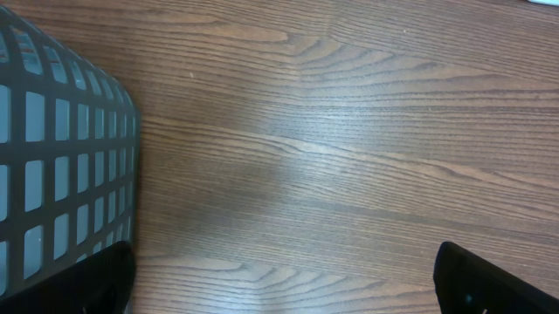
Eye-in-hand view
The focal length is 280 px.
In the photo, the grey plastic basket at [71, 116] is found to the left of the gripper.
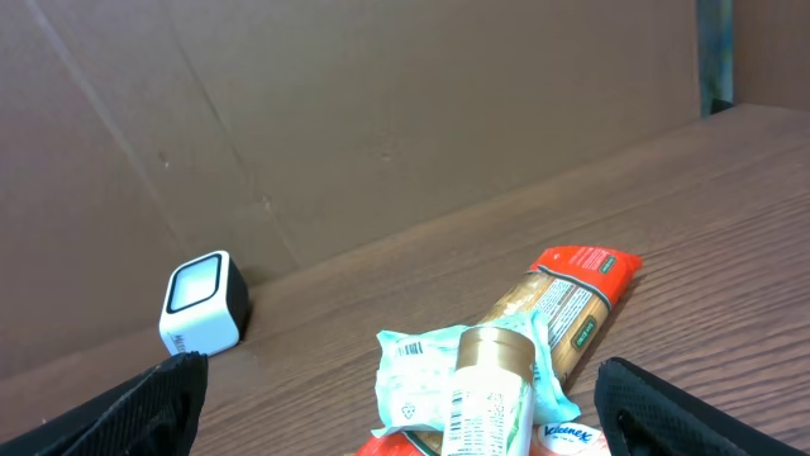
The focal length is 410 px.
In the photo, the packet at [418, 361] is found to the right of the gripper.
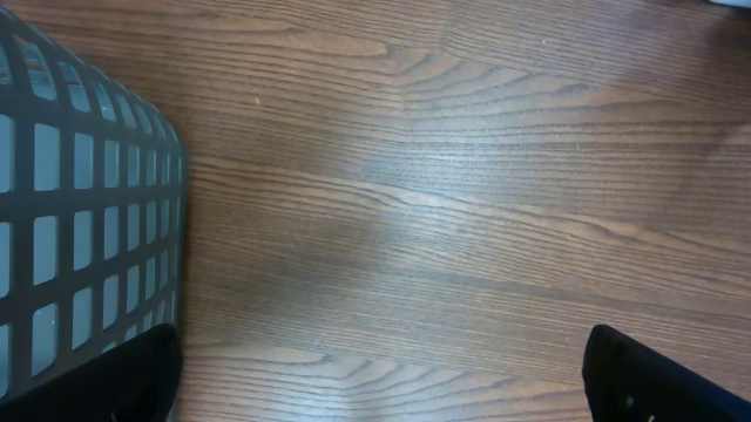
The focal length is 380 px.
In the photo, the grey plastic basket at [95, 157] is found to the left of the gripper.
